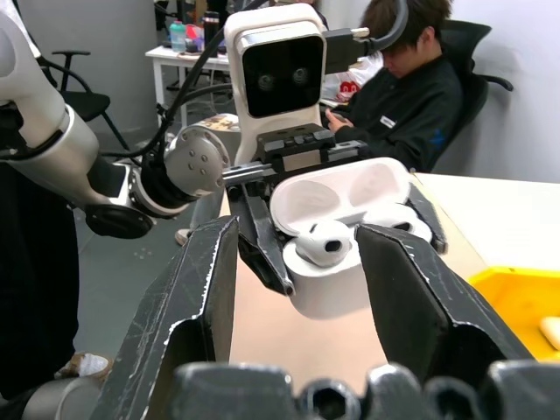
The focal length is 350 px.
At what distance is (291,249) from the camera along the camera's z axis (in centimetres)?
13.0

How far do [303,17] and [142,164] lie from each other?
22.0 centimetres

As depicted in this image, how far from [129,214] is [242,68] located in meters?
0.23

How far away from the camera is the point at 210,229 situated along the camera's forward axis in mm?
79

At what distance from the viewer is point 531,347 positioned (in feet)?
1.14

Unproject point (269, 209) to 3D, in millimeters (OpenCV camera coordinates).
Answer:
(-2, 1, 146)

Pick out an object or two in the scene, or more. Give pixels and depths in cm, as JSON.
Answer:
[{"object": "earbud", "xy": [323, 241], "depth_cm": 11.9}]

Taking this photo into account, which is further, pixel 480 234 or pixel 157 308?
pixel 480 234

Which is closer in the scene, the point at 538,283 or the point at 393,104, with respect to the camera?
the point at 538,283

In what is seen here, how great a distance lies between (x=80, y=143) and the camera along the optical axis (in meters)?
0.28

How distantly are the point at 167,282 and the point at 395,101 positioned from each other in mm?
1053

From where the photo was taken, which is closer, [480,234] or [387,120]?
[480,234]

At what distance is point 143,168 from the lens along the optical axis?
0.32 metres

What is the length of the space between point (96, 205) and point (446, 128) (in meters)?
0.88

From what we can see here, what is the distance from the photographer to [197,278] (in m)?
0.06

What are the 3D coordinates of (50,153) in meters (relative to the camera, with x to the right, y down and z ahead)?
(-0.168, -0.041, 0.256)

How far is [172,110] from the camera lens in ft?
0.87

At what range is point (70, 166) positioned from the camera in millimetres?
277
